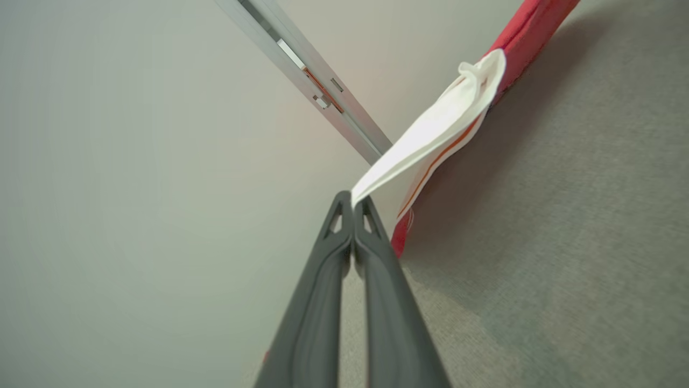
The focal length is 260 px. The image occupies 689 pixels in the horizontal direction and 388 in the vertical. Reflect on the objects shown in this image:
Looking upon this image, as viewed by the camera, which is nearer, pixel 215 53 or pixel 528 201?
pixel 528 201

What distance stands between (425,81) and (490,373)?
1.978ft

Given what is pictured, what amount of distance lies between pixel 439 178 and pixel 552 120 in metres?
0.120

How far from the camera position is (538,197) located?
0.205 metres

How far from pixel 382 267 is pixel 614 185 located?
20.1 centimetres

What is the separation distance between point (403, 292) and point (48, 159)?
66.7 cm

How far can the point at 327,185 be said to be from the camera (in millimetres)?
614

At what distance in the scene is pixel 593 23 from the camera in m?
0.297

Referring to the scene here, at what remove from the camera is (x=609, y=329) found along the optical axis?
129mm

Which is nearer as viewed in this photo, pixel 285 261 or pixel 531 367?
pixel 531 367

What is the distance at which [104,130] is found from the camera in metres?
0.461

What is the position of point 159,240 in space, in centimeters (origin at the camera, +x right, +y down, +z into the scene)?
(-38.1, 11.0, 53.5)

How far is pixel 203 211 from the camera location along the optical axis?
54.7 cm

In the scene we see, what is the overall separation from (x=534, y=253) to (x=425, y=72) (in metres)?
0.542

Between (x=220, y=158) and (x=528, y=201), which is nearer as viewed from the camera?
(x=528, y=201)

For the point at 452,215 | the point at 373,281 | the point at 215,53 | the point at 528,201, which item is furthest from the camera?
the point at 215,53

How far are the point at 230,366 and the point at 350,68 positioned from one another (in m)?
0.786

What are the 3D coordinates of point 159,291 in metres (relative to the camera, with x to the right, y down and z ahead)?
(-0.402, 0.229, 0.561)

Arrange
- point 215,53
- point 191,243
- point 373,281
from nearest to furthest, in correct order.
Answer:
point 373,281, point 215,53, point 191,243

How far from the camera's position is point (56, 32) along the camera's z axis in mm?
404

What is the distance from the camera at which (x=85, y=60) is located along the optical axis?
1.400 ft

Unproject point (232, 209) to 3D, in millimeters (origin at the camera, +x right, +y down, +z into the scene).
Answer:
(-239, 49, 564)

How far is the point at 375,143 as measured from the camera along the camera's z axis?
0.625 meters
